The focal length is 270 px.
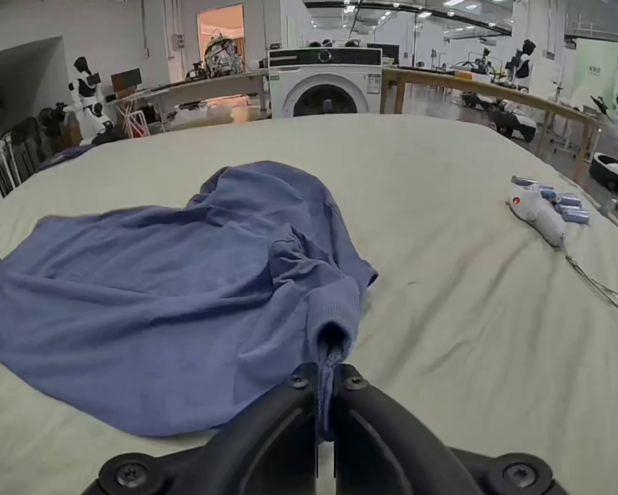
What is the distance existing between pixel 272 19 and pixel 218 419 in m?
6.686

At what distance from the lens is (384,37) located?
18.785 ft

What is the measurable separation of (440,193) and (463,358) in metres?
0.289

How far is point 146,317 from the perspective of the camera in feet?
0.753

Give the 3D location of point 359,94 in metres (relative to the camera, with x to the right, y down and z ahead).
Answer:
(0.254, -0.800, 1.249)

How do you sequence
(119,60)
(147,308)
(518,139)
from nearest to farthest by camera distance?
1. (147,308)
2. (518,139)
3. (119,60)

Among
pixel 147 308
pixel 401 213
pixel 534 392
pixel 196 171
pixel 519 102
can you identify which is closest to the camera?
pixel 534 392

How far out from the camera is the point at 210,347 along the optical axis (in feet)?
0.604

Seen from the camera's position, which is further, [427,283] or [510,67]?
[510,67]

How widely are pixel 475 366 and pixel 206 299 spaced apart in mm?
240

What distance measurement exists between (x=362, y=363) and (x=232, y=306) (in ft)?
0.393

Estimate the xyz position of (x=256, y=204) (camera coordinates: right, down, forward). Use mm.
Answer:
(-73, -59, 362)

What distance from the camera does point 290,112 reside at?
1.351 m

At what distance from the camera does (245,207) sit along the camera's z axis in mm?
360

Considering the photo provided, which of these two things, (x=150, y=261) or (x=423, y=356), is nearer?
(x=423, y=356)

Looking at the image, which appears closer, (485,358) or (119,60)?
(485,358)

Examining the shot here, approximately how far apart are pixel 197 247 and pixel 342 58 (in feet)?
4.204

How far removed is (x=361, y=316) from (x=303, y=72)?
1.358 metres

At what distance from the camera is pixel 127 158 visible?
2.290ft

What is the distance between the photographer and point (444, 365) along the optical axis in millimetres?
178

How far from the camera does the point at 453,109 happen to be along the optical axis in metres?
4.733

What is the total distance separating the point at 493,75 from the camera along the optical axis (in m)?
4.341

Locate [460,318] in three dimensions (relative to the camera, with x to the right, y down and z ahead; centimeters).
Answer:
(13.3, 6.4, 20.9)
